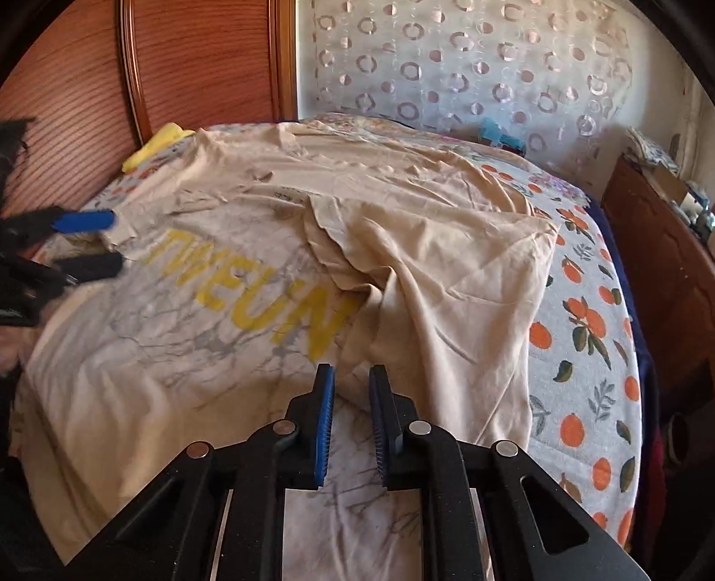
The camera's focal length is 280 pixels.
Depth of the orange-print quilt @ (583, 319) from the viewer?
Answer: It's 0.161 metres away.
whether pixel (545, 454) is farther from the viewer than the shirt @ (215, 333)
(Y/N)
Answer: N
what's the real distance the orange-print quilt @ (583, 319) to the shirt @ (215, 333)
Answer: Best guess: 0.246 metres.
